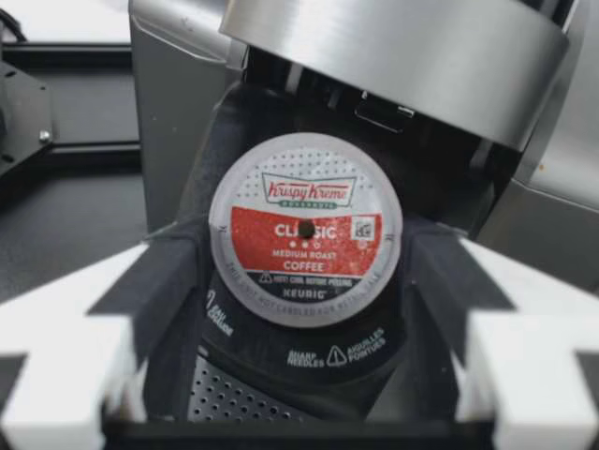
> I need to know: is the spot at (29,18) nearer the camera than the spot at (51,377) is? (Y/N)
N
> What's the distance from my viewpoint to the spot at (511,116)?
15.6 cm
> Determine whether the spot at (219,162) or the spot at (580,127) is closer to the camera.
The spot at (219,162)
